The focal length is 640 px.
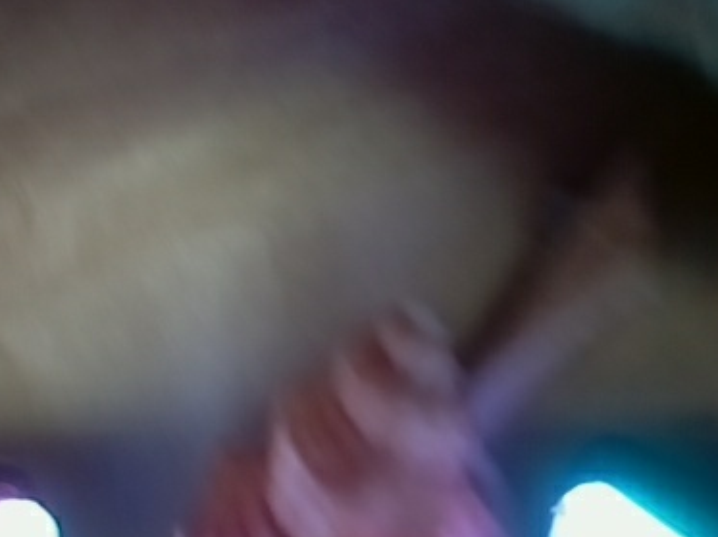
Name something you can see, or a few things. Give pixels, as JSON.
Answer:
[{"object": "shell", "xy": [357, 532]}]

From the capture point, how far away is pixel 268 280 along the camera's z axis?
0.088 metres

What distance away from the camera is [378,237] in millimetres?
89

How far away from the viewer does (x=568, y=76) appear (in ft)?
0.303

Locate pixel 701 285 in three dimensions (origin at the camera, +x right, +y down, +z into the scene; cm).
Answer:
(4.9, 0.2, 9.4)

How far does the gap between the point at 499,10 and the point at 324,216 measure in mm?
38

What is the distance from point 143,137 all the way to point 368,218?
0.109 feet

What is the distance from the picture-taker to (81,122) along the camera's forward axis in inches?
3.34

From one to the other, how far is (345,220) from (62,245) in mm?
40

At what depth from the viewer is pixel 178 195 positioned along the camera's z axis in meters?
0.086

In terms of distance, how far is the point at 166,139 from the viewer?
0.086 meters

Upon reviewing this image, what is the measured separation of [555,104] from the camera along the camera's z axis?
0.302 ft

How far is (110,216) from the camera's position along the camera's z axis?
85 mm

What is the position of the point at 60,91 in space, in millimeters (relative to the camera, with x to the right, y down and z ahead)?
(-41, -25, 84)

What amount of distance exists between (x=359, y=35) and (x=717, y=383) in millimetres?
71
